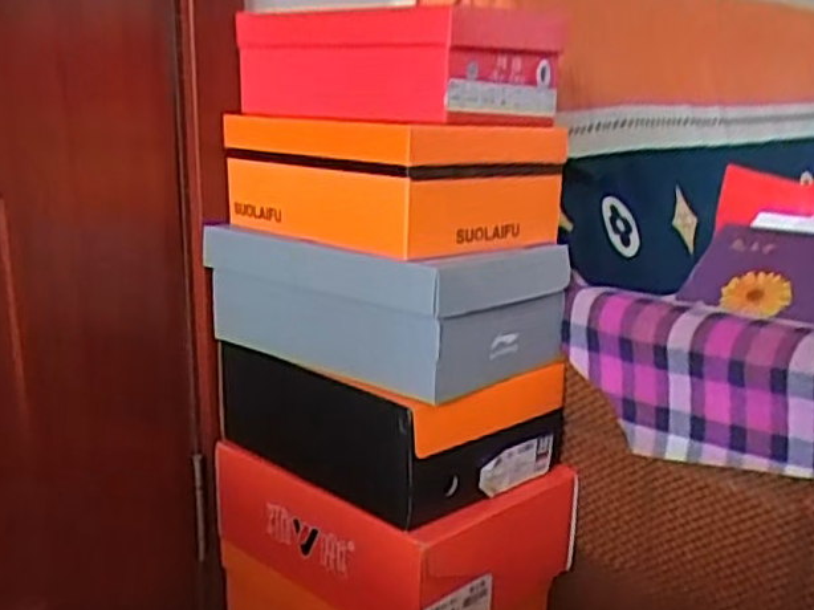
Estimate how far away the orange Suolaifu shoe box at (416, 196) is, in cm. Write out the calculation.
Edge pixels: (227, 183), (561, 196)
Real span ≈ 33.1 cm
Apparent span = √((561 - 227)² + (196 - 183)²) = 334 px
Focal length ≈ 880 px
Depth = focal length · real span / apparent span = 880 · 33.1 / 334 = 87.2 cm
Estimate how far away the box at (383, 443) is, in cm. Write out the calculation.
Edge pixels: (221, 426), (563, 445)
Real span ≈ 36.4 cm
Apparent span = √((563 - 221)² + (445 - 426)²) = 343 px
Depth = focal length · real span / apparent span = 880 · 36.4 / 343 = 93.4 cm
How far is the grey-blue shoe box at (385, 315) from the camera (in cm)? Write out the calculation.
Edge pixels: (212, 308), (560, 328)
Real span ≈ 35.6 cm
Apparent span = √((560 - 212)² + (328 - 308)²) = 349 px
Depth = focal length · real span / apparent span = 880 · 35.6 / 349 = 89.8 cm
